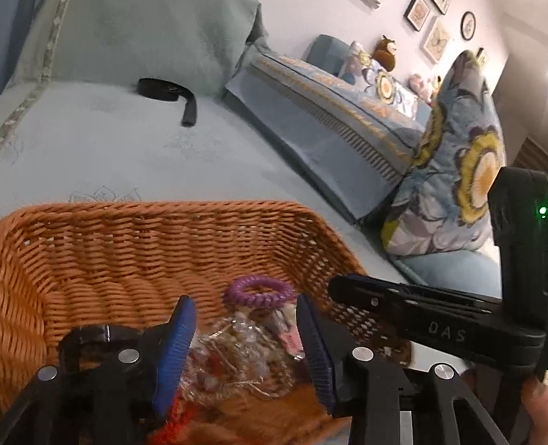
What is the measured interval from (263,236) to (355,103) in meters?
0.487

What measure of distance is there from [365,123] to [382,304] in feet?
1.638

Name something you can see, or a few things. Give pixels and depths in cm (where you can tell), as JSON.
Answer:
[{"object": "floral pillow", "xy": [459, 176], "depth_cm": 38.2}, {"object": "grey-green cushion", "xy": [156, 20], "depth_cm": 67.6}, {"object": "folded striped blanket", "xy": [330, 125], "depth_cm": 60.9}, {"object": "orange wicker basket", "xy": [137, 245], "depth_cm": 19.9}, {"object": "purple spiral band", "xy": [260, 291]}, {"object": "black strap", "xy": [170, 96], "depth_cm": 72.5}]

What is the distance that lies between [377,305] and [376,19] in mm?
1688

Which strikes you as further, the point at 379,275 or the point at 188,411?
the point at 379,275

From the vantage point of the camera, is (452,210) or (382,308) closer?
(382,308)

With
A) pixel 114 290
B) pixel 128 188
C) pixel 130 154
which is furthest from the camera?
pixel 130 154

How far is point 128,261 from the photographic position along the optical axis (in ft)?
0.648

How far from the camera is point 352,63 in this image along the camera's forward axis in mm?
1077

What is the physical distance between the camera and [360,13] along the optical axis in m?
1.155

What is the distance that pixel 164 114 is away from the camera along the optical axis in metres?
0.592

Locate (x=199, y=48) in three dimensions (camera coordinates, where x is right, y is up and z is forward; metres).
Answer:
(-0.239, 0.597, 0.805)

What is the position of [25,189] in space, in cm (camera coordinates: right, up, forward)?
(-28.4, 4.1, 22.9)

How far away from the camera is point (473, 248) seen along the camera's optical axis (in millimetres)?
528

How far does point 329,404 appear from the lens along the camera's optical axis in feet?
0.221

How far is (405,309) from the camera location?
0.126 m

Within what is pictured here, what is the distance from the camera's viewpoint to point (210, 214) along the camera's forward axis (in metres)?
0.229

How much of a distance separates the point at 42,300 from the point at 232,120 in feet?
2.299
